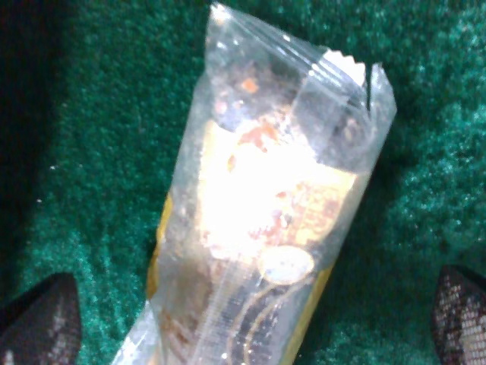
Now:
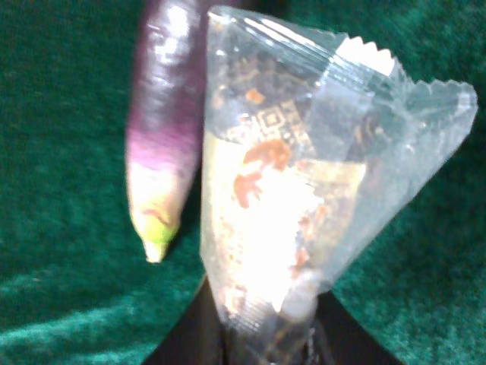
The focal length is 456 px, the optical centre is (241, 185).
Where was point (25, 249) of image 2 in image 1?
out of view
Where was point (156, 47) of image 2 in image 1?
out of view
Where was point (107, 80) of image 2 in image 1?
out of view
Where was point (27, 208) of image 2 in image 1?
out of view
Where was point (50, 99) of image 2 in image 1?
out of view
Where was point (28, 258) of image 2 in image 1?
out of view
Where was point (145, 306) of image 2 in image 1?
out of view
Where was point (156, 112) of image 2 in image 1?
out of view
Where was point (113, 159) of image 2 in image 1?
out of view
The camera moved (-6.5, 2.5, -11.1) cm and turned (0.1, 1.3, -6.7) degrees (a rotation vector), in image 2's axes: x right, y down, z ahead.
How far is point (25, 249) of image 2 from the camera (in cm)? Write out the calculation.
In image 1: out of view, so can't triangulate
Depth by eye ≈ 28.9 cm
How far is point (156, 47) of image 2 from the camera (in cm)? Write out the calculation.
In image 1: out of view, so can't triangulate
Depth by eye ≈ 20.0 cm
